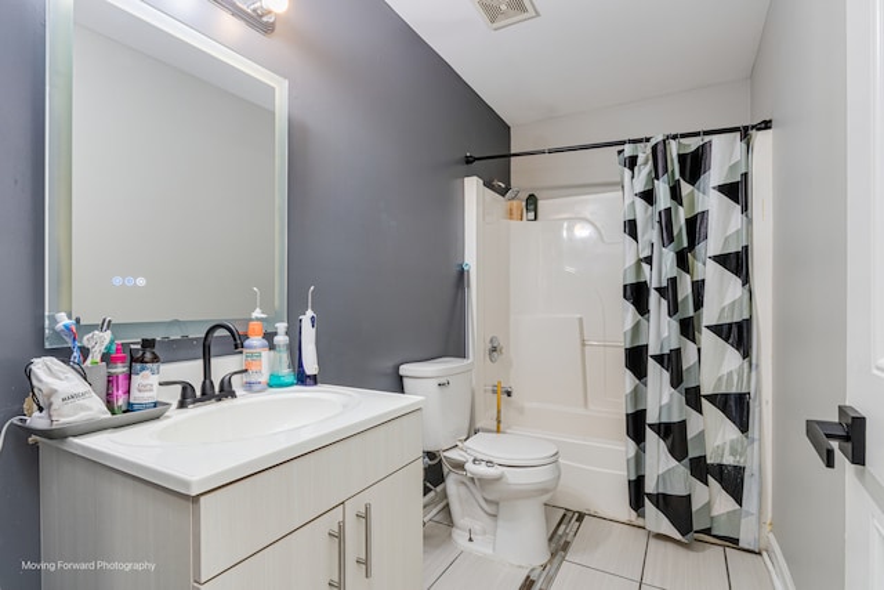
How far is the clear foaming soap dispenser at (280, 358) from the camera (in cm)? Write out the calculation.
Edges: (277, 322), (285, 387)
Actual span ~ 20.7 cm
Span in the image = sqrt((285 - 277)**2 + (387 - 322)**2) = 65 px
Focal length ~ 430 px
Distance from the camera = focal length * actual span / span in the image = 430 * 20.7 / 65 = 136.9 cm
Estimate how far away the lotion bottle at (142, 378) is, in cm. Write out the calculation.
Edges: (146, 337), (143, 409)
Actual span ~ 16.2 cm
Span in the image = sqrt((146 - 143)**2 + (409 - 337)**2) = 72 px
Distance from the camera = focal length * actual span / span in the image = 430 * 16.2 / 72 = 96.8 cm
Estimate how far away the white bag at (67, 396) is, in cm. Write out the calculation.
Edges: (32, 415), (109, 415)
Actual span ~ 14.9 cm
Span in the image = 109 - 32 = 77 px
Distance from the camera = focal length * actual span / span in the image = 430 * 14.9 / 77 = 83.2 cm
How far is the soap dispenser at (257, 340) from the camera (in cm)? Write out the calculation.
Edges: (256, 287), (256, 392)
Actual span ~ 30.9 cm
Span in the image = 392 - 287 = 105 px
Distance from the camera = focal length * actual span / span in the image = 430 * 30.9 / 105 = 126.5 cm
